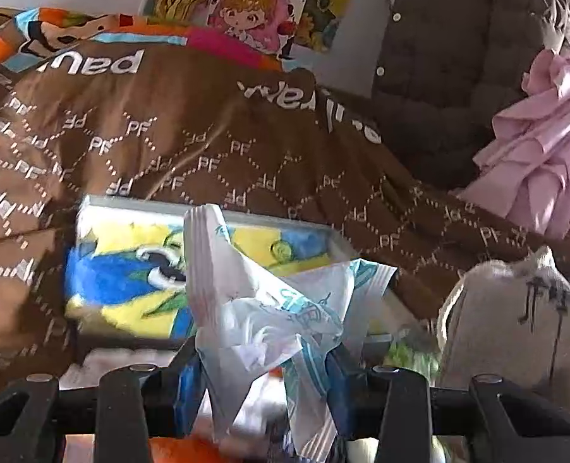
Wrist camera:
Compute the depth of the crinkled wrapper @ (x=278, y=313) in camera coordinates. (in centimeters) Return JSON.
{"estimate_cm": 13.7}
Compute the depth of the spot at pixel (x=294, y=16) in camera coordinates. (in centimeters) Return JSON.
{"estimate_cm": 121.9}
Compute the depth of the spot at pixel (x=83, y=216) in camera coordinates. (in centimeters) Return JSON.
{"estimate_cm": 48.8}
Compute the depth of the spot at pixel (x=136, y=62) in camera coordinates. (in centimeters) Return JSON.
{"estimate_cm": 77.3}
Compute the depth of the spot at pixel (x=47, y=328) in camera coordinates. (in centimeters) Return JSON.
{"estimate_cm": 35.6}
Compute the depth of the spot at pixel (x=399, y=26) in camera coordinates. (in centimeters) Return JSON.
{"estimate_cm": 102.0}
